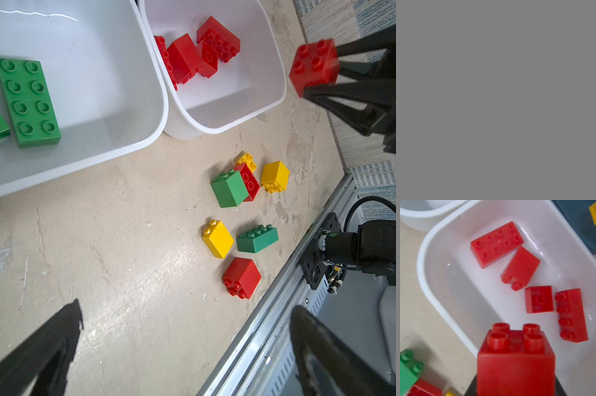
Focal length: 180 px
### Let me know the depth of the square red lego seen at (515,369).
about 3 inches

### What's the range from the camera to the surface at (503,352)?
about 3 inches

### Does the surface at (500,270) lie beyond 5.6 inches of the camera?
yes

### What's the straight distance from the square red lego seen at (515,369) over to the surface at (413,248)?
about 8 inches

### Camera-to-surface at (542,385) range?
about 3 inches

